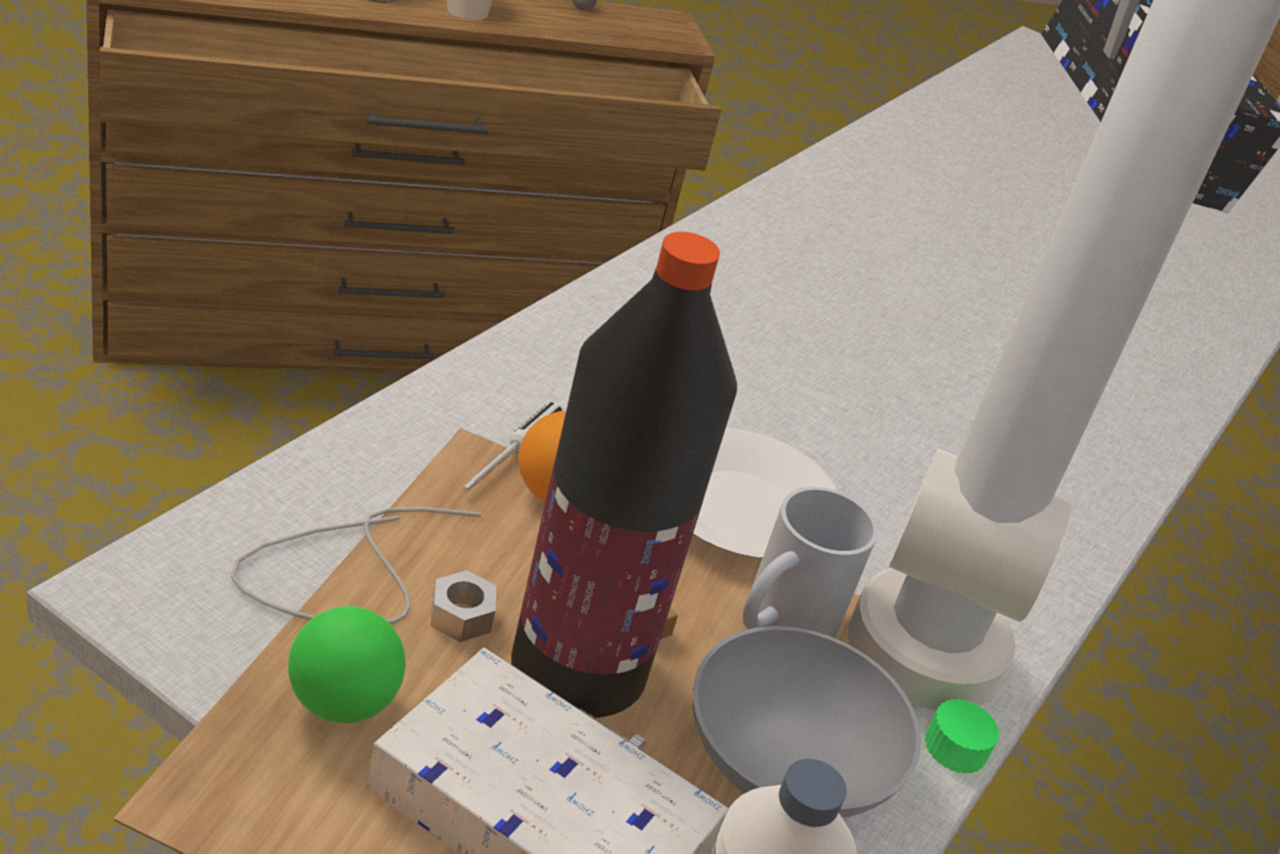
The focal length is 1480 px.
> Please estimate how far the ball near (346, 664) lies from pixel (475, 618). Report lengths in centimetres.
~12.0 centimetres
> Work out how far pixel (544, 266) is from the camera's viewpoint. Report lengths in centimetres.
~240.6 centimetres
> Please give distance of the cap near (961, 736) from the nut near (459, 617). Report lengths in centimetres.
~32.3 centimetres
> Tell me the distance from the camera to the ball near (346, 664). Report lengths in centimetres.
~81.7 centimetres
